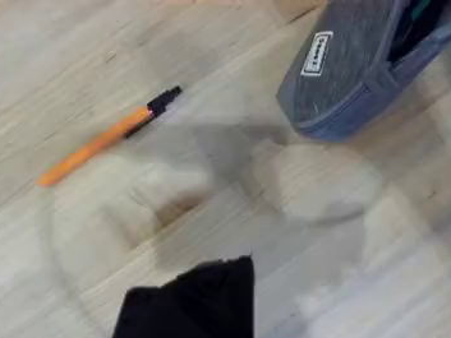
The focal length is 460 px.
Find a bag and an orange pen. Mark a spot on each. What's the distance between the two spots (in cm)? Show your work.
Bag: at (377, 40), depth: about 34.3 cm
Orange pen: at (141, 116), depth: about 40.3 cm
Gap across the image: about 19.4 cm
Depth gap = 40.3 - 34.3 = 6.0 cm
Total distance = sqrt(gap across the image^2 + depth gap^2) = sqrt(19.4^2 + 6.0^2) = 20.3 cm
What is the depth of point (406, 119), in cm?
44.8
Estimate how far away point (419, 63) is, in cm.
36.4
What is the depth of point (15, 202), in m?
0.401
